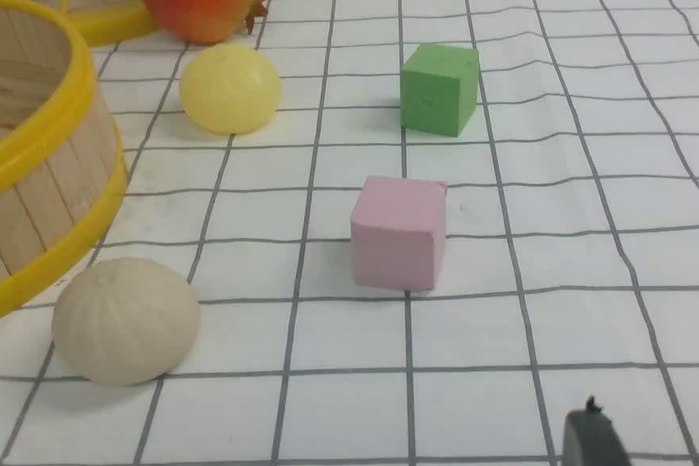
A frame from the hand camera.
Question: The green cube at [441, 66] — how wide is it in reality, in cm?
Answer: 4.3

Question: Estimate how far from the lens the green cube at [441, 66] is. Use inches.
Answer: 14.9

